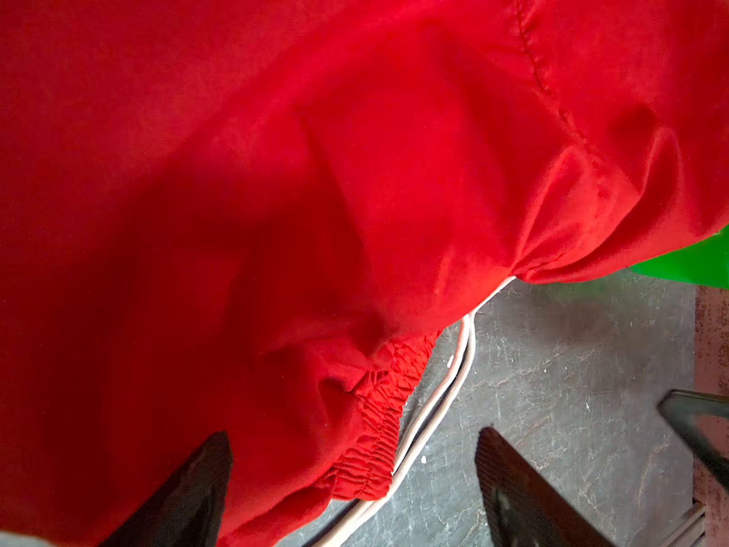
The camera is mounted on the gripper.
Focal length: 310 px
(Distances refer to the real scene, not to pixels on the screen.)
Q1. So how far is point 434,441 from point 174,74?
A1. 9.3 in

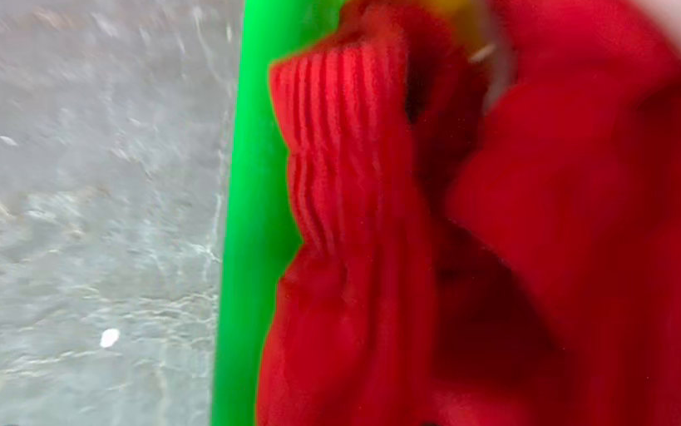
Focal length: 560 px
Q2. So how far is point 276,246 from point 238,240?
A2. 0.4 in

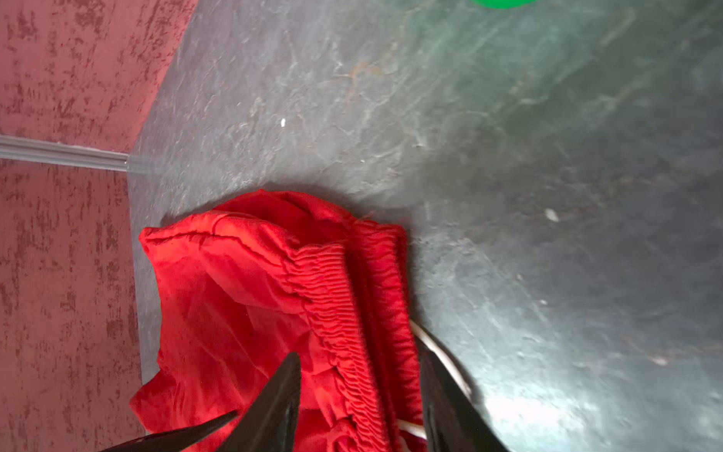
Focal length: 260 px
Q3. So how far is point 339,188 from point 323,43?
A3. 4.7 in

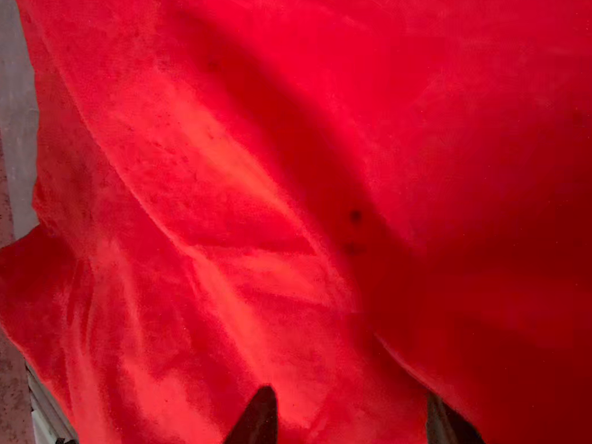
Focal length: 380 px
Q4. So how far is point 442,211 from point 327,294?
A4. 1.6 in

